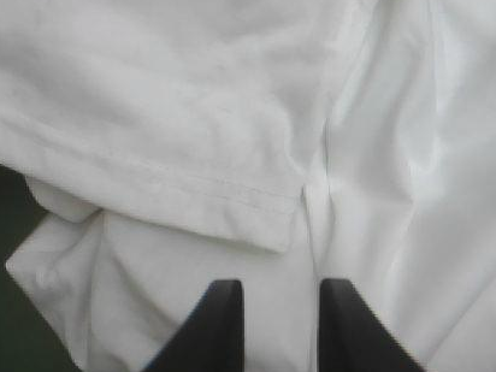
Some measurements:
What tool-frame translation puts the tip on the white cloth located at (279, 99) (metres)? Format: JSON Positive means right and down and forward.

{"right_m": 0.000, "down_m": -0.014, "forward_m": 0.127}

